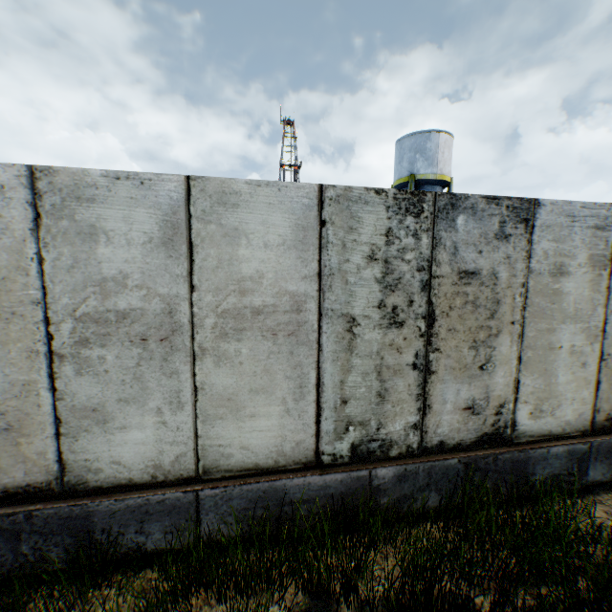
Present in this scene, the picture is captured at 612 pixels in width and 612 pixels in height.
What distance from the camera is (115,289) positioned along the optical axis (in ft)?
8.92

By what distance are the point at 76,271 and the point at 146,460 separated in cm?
187

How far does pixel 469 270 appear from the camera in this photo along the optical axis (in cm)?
339

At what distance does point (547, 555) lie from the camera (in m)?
2.96

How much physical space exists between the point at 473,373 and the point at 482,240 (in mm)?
1518

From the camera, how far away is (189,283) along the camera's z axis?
283 centimetres

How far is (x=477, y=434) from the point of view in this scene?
3672 mm

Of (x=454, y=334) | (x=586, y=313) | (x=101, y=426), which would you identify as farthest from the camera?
(x=586, y=313)

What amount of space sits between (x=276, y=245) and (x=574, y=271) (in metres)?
3.57

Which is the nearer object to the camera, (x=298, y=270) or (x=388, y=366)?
(x=298, y=270)

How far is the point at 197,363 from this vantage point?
115 inches

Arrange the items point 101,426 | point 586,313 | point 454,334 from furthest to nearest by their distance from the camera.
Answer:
point 586,313 > point 454,334 > point 101,426

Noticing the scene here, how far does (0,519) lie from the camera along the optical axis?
2723mm

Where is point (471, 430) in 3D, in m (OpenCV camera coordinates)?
(1.98, 1.49, 3.65)

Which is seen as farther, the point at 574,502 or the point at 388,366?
the point at 574,502

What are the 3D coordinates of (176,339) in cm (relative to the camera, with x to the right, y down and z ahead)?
(-122, 32, 287)

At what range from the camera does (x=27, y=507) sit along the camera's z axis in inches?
109

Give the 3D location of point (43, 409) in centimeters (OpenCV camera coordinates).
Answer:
(-233, 92, 272)

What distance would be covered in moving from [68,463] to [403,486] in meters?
3.43

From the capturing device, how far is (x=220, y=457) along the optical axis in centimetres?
309

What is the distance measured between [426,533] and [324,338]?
258cm

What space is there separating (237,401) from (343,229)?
201 cm

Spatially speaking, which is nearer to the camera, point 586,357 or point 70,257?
point 70,257
